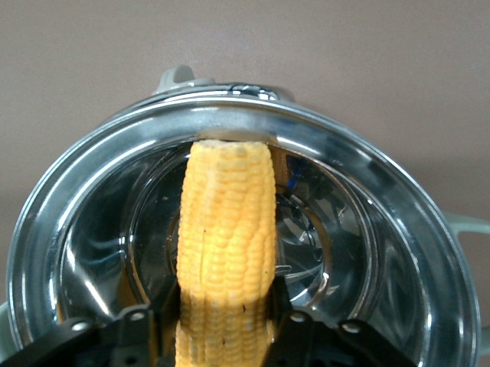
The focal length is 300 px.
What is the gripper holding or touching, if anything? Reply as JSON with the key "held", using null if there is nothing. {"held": "corn cob"}
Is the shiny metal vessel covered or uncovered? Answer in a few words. uncovered
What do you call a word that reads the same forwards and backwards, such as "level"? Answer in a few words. a palindrome
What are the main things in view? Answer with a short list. corn cob, shiny metal pot, black gripper, plain surface
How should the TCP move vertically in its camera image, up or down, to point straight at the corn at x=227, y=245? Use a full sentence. In the camera picture, the jaws need to travel toward the corn at x=227, y=245 by going up.
